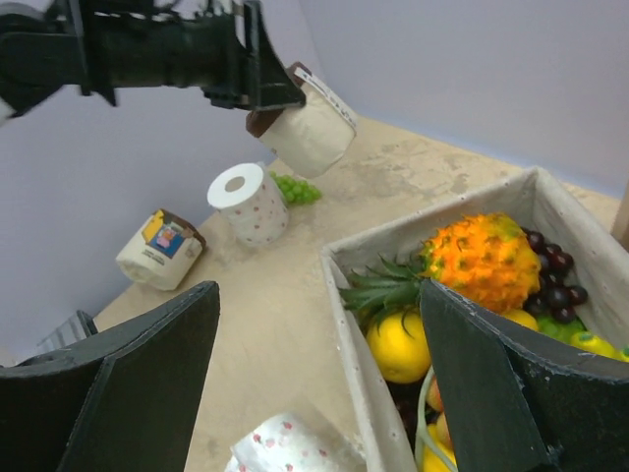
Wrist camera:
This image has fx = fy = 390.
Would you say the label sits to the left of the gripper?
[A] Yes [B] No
B

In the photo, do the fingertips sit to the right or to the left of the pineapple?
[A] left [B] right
A

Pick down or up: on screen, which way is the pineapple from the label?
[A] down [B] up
A

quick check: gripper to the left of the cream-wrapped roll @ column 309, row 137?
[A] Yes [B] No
B

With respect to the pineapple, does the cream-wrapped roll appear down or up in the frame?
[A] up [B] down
A

